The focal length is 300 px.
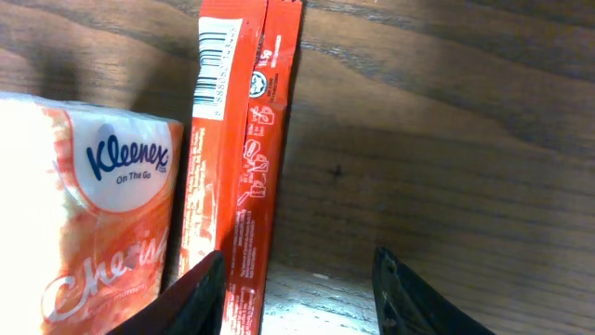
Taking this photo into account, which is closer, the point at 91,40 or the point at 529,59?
the point at 529,59

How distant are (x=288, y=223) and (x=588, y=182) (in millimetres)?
88

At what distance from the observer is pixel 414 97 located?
9.2 centimetres

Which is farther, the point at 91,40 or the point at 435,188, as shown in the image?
the point at 91,40

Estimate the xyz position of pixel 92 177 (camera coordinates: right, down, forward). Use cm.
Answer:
(-4.6, 0.3, 6.8)

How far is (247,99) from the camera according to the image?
0.092 metres

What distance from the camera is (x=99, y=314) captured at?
8.0 centimetres

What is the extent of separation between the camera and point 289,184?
101mm

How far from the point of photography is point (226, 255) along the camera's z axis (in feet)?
0.314

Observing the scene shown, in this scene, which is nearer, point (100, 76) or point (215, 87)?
point (215, 87)

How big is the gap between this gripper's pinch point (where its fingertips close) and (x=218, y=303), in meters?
0.024

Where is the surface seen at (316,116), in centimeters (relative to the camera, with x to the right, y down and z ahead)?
(0.7, -1.6, 9.8)

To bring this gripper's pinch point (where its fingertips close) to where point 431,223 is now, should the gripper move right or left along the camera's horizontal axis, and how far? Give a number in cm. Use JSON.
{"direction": "right", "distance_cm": 4.3}

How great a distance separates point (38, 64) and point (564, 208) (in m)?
0.189

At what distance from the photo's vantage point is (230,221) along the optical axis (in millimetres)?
95

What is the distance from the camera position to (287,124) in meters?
0.100

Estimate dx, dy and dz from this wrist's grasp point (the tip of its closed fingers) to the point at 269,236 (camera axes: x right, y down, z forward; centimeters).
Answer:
(-0.8, -1.1, 0.5)

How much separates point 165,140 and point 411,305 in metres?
0.082

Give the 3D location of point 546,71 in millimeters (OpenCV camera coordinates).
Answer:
(71, -27, 85)

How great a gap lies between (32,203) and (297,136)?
69 mm

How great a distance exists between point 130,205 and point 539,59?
0.122 meters

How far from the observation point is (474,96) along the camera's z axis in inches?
3.49

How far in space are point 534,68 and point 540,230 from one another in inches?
1.84

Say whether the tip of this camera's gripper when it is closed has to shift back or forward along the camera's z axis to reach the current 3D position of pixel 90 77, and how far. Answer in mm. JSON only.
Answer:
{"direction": "forward", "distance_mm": 19}

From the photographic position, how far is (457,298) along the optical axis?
0.305 ft
